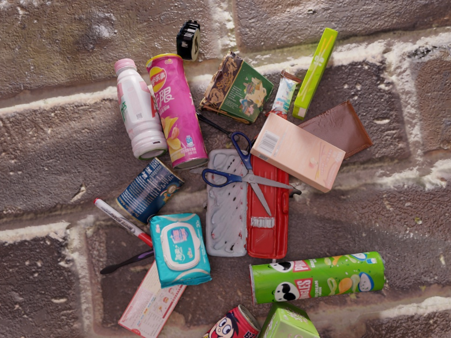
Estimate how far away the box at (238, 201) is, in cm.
80.0
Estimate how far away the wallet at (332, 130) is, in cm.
82.2
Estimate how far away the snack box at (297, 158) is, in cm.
77.4
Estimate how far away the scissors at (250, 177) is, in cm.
78.1
